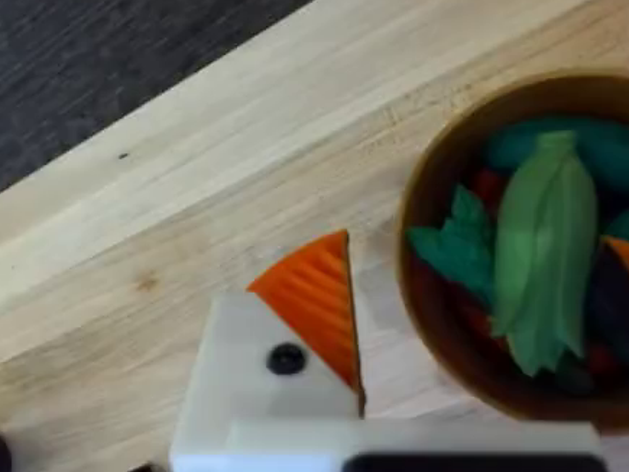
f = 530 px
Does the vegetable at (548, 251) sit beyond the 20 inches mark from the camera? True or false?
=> false
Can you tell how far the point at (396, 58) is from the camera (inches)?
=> 12.8 inches
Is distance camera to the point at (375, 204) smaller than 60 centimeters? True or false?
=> true
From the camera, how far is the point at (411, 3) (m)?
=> 0.323 meters
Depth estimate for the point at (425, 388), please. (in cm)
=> 31.1 centimeters
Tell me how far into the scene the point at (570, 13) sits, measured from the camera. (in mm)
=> 285 millimeters
